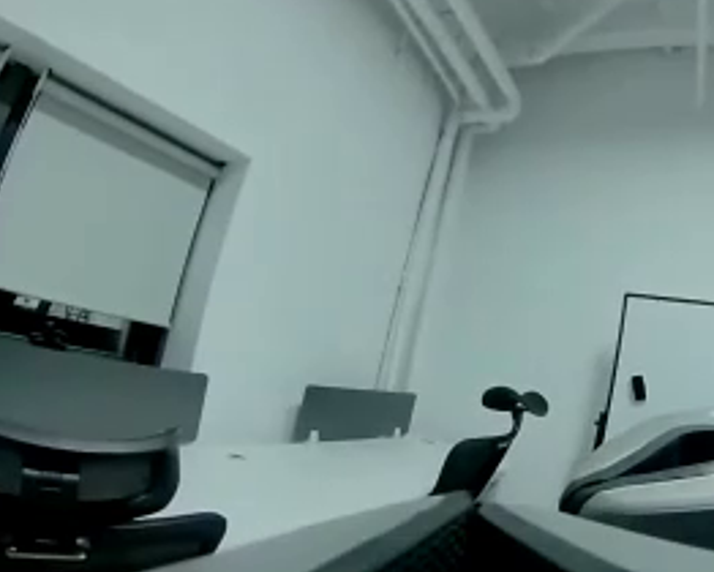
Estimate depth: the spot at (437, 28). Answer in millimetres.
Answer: 1884 millimetres
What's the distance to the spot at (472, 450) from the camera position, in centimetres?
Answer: 135.1 centimetres
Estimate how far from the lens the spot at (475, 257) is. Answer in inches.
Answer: 95.8 inches
